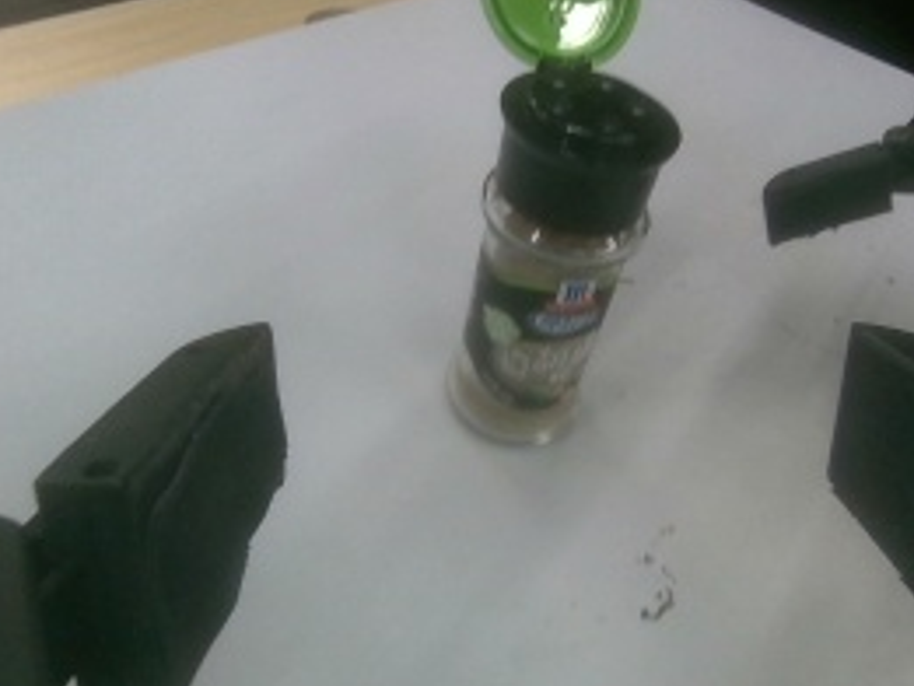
open gripper how much for the black cap at (590, 148)? (in centimeters)
3.5 centimetres.

distance camera the black cap at (590, 148)
(in centimeters)
16.0 centimetres.

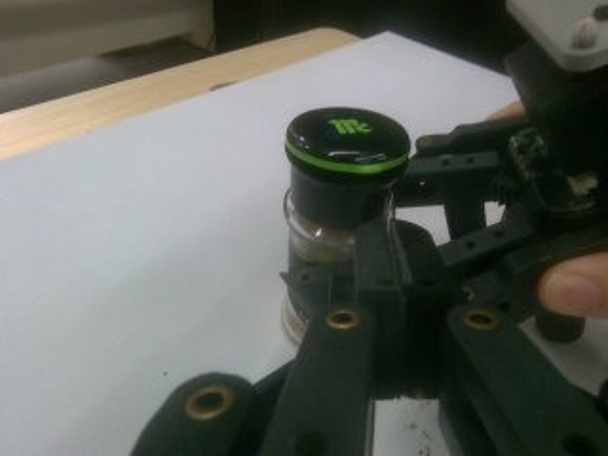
distance camera the black cap at (346, 141)
(in centimeters)
12.8 centimetres.

